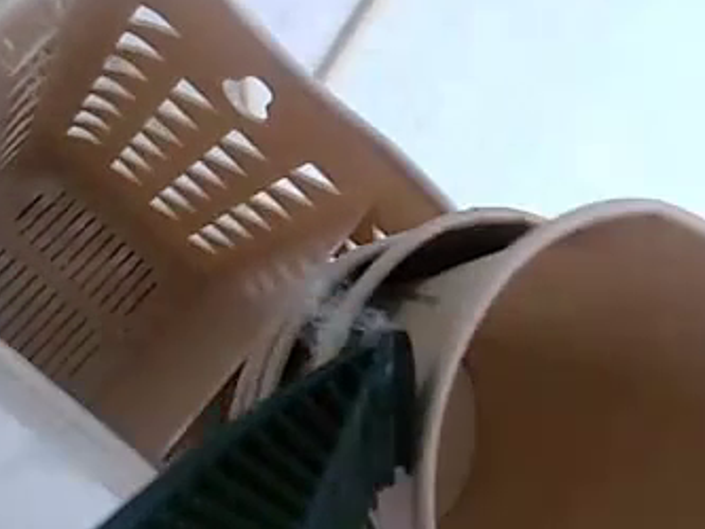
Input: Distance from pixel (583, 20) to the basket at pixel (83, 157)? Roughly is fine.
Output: Looks like 23cm.
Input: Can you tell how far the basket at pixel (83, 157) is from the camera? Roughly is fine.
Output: That's 29cm.
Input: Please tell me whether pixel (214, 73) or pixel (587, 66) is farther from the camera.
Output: Pixel (587, 66) is deeper.
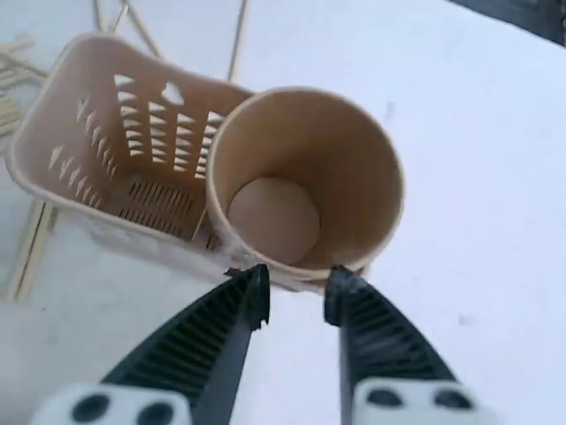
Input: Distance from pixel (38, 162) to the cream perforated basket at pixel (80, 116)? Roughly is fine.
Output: Looks like 4cm.
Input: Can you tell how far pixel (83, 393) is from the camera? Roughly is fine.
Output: That's 7cm.
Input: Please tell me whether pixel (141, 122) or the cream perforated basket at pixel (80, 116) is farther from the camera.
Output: Pixel (141, 122) is deeper.
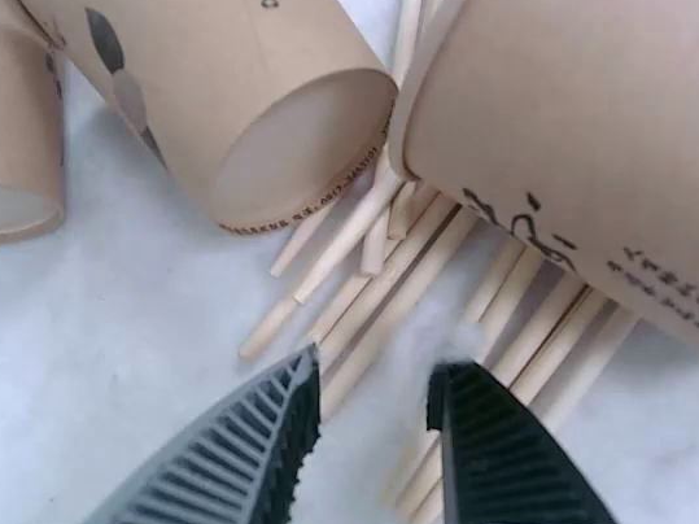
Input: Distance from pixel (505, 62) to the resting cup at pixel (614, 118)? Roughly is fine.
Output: Looks like 2cm.
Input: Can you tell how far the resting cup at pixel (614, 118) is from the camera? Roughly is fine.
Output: That's 8cm.
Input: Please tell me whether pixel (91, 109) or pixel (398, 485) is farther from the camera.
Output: Pixel (91, 109) is deeper.
